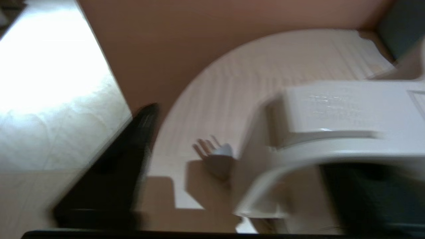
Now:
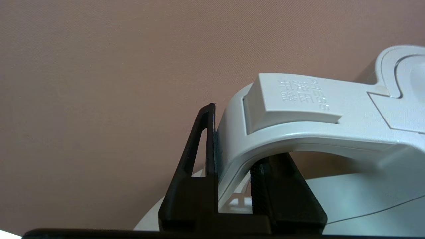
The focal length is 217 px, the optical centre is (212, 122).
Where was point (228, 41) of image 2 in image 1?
out of view
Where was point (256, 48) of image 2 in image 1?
out of view
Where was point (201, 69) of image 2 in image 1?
out of view
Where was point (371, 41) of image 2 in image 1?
out of view
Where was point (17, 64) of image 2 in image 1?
out of view
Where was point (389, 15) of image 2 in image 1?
out of view
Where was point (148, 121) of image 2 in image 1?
out of view
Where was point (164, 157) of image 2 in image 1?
out of view
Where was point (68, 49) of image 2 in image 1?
out of view
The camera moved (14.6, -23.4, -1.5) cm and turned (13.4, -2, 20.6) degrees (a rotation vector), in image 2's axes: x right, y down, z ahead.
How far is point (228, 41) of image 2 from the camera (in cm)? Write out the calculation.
Match in image 1: out of view, so can't triangulate
Depth by eye ≈ 28.0 cm
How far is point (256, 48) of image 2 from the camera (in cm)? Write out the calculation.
Match in image 1: out of view, so can't triangulate
Depth by eye ≈ 29.8 cm
